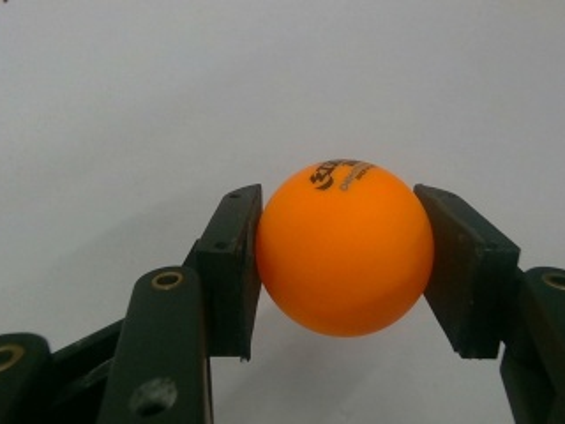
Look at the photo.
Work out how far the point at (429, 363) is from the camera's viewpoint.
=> around 14.1 cm
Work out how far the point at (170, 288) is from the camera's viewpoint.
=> around 7.0 cm
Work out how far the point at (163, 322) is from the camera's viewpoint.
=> around 6.2 cm
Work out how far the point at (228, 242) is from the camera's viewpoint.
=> around 7.8 cm
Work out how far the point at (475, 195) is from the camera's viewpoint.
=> around 17.6 cm
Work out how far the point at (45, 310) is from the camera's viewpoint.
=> around 13.8 cm
